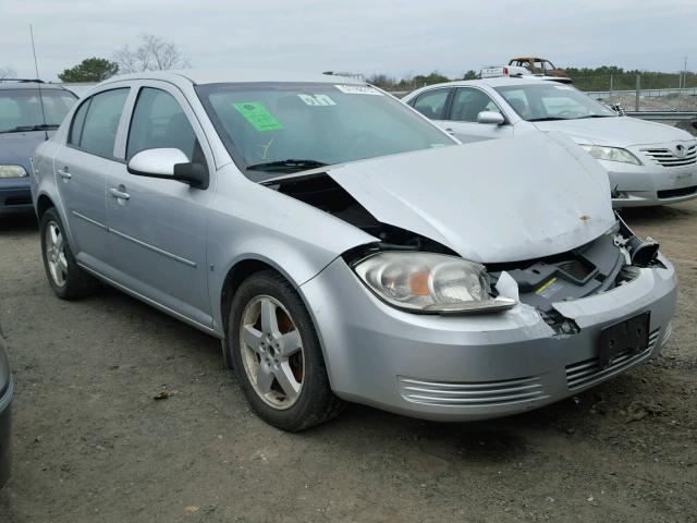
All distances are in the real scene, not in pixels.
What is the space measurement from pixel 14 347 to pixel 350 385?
267 cm

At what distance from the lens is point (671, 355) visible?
3984 mm

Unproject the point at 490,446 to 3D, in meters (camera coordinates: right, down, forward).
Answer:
(0.60, 0.78, 3.12)

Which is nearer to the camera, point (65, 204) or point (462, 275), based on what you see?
point (462, 275)

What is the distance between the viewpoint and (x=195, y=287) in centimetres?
373

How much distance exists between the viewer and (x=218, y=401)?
3.67 metres

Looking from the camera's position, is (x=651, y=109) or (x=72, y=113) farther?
(x=651, y=109)

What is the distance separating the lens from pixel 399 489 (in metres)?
2.81

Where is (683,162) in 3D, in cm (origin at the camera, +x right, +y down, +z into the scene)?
(345, -101, 758)

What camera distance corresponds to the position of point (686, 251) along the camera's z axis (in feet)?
20.8

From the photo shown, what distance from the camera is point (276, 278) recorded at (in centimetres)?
316

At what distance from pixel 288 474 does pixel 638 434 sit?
1499 mm

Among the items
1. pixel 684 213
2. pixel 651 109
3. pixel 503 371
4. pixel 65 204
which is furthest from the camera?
pixel 651 109

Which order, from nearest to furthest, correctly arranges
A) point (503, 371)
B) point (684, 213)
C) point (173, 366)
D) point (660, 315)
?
point (503, 371)
point (660, 315)
point (173, 366)
point (684, 213)

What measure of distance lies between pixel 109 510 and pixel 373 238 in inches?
56.3

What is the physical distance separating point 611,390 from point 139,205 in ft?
8.73

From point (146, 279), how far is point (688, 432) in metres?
2.88

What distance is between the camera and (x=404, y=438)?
10.6 ft

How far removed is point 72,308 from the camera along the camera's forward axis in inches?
210

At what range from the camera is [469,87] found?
873cm

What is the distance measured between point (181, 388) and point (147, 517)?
1196 mm

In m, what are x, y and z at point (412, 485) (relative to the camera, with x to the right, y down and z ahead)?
(0.25, 0.86, 2.84)

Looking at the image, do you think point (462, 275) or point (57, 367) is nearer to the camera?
point (462, 275)
